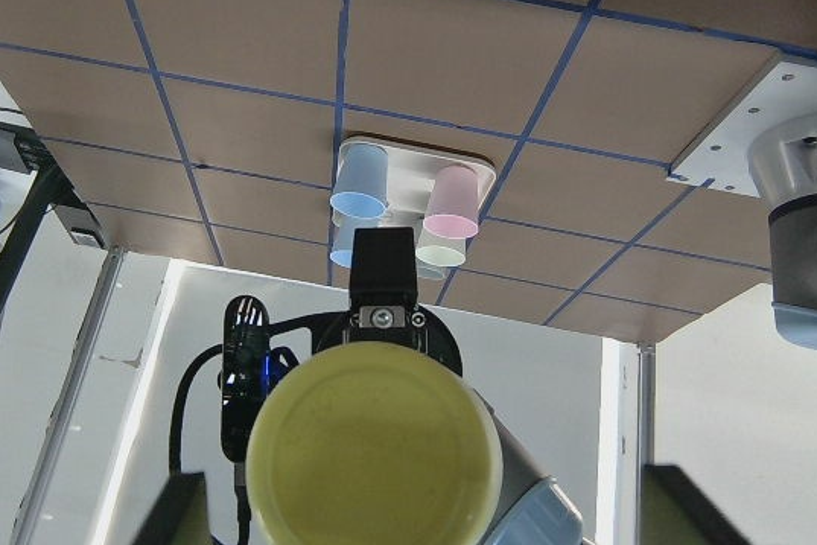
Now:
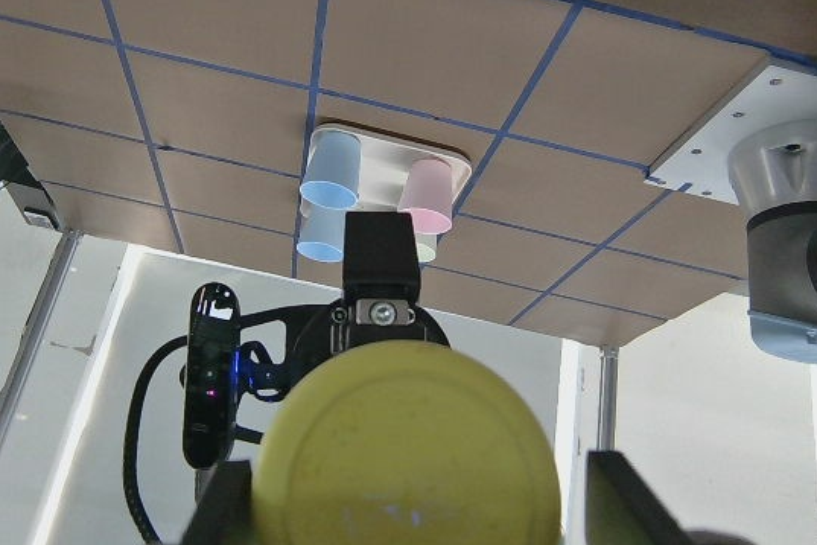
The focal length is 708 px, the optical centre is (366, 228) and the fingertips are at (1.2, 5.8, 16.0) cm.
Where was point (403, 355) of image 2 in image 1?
[371, 353]
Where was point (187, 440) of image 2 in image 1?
[225, 440]
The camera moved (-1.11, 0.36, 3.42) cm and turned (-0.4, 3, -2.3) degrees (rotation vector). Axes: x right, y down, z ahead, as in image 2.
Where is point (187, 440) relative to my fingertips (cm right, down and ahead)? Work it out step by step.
Same point in image 1: (225, 440)
Lens distortion: small, but there's too little parallax to triangulate reliably
Estimated depth: about 36.0 cm
Right of the camera = (x - centre x) * depth / focal length = (187 - 366) * 36.0 / 708 = -9.1 cm
Down from the camera = (y - centre y) * depth / focal length = (440 - 228) * 36.0 / 708 = 10.8 cm
From the fingertips = (right, down, depth) - fingertips = (-9.1, 10.8, 36.0) - (1.2, 5.8, 16.0) = (-10.3, 5.0, 20.0) cm
Between the fingers? no
